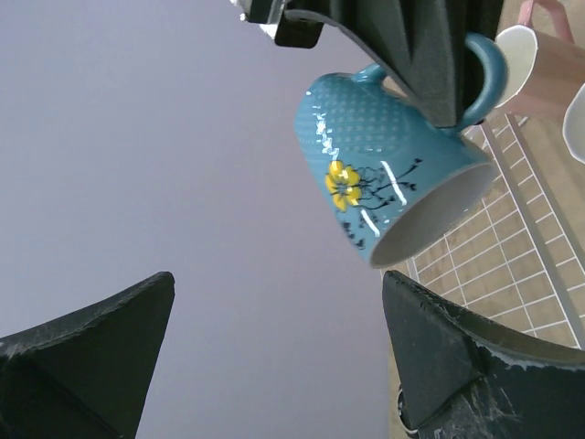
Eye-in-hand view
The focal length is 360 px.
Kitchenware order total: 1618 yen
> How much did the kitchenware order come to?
The kitchenware order came to 1618 yen.
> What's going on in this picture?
A dark gripper is holding a tilted blue mug with a floral design near a white wire rack, with other cups at the right and a plain pale surface at the left.
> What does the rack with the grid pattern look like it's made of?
White-coated metal wire
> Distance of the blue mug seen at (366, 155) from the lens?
171 millimetres
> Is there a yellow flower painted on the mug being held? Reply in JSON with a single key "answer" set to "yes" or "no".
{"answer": "yes"}
